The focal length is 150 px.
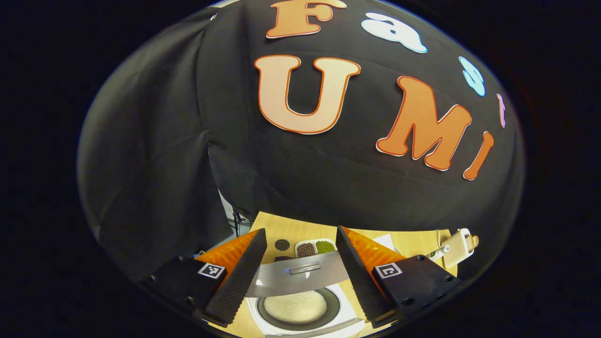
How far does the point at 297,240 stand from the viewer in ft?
1.72

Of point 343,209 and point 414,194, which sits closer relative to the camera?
point 414,194

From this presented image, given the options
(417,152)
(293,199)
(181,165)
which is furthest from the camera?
(293,199)

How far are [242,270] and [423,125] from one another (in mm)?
549

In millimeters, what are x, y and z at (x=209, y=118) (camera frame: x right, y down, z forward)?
(-391, -252, 515)

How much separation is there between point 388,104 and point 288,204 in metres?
0.65

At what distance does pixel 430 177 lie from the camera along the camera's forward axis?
42.6 cm

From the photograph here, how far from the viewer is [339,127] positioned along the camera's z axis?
1.411 ft

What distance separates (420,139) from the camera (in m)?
0.36

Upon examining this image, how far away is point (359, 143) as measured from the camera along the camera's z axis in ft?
1.45

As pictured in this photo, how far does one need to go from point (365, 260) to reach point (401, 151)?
45.5 centimetres

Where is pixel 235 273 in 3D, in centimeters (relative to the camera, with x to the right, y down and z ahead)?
(-4.1, 7.4, 6.7)

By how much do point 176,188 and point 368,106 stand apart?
2.599 feet

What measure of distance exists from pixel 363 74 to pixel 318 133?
254 mm

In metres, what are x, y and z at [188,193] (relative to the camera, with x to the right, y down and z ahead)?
(-0.527, 0.121, 0.546)

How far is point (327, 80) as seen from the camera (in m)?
0.35

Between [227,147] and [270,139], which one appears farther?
[227,147]

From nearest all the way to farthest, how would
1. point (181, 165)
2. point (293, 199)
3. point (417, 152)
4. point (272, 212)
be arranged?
point (417, 152) → point (181, 165) → point (293, 199) → point (272, 212)

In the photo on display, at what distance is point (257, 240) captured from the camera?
0.12 meters

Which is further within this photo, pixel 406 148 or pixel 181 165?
pixel 181 165

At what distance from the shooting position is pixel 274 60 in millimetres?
339

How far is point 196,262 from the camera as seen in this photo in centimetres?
6.3

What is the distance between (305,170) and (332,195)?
0.546 ft
